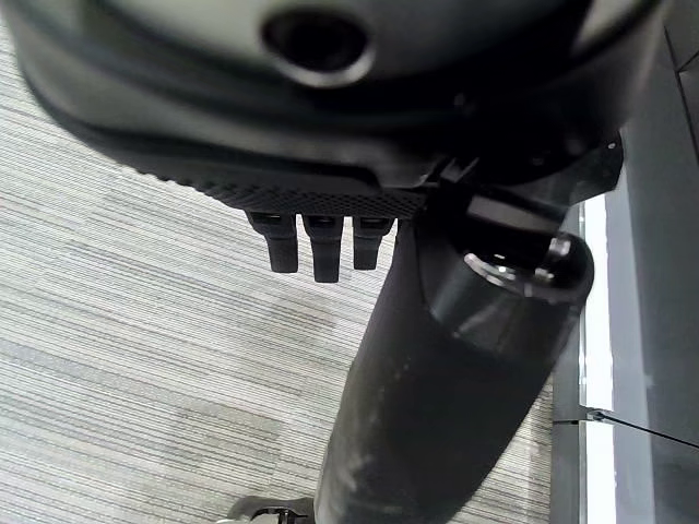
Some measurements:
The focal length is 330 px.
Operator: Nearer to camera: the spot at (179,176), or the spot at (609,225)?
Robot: Depth-wise, of the spot at (179,176) and the spot at (609,225), the nearer is the spot at (179,176).
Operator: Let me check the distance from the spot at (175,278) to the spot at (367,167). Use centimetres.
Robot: The distance of the spot at (175,278) from the spot at (367,167) is about 61.6 centimetres.
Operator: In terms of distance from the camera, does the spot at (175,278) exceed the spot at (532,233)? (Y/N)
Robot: Y
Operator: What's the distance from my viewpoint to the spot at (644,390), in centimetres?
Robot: The distance between the lens and the spot at (644,390) is 51.4 centimetres.
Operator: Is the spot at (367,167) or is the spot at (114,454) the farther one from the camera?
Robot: Ranking the spot at (367,167) and the spot at (114,454) by depth, the farther comes out as the spot at (114,454).
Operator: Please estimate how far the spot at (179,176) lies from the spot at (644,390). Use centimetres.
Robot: The spot at (644,390) lies at a distance from the spot at (179,176) of about 68.0 centimetres.
